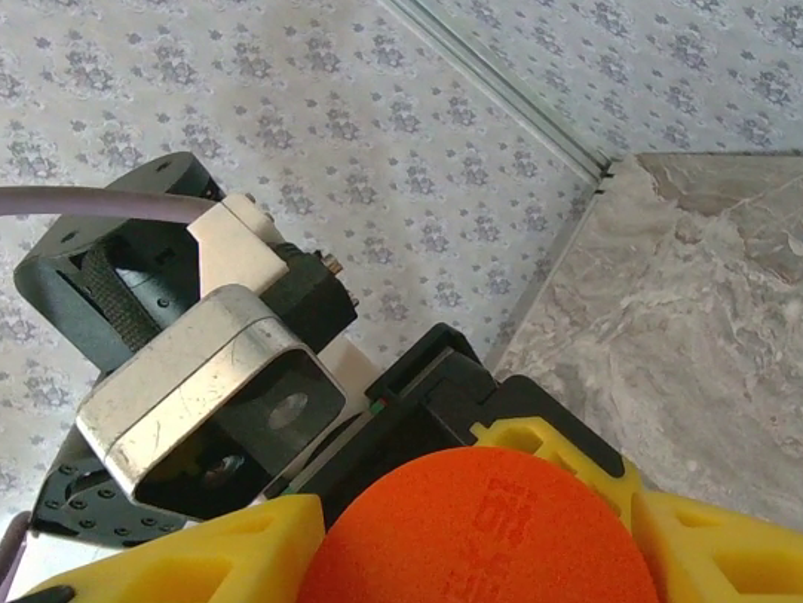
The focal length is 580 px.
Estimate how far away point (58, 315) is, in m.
0.193
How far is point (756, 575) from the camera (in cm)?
6.4
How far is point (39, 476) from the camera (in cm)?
69.0
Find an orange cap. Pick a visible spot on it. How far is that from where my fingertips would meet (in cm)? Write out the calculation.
Where the fingertips would meet: pixel (474, 523), depth ≈ 9.3 cm
Orange cap: pixel (477, 554), depth ≈ 7.6 cm
Ahead = object depth - fingertip depth = 7.6 - 9.3 = -1.7 cm
Right of the fingertips ≈ 0.0 cm
Down from the fingertips ≈ -0.2 cm
Straight-line distance = √(ahead² + right² + down²) = √((-1.7)² + 0.0² + (-0.2)²) = 1.7 cm
